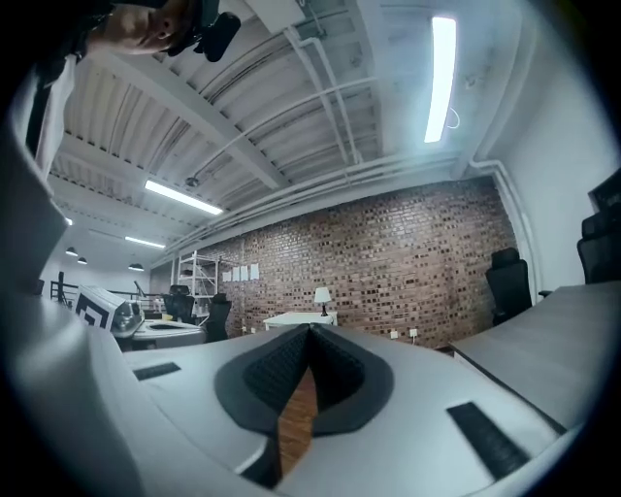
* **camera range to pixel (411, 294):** 1.5 meters
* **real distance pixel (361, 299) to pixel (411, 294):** 0.6 meters
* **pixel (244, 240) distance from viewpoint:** 2.8 meters
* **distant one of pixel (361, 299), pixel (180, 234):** pixel (180, 234)
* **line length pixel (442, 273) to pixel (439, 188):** 1.2 meters
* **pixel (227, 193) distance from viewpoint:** 2.4 meters
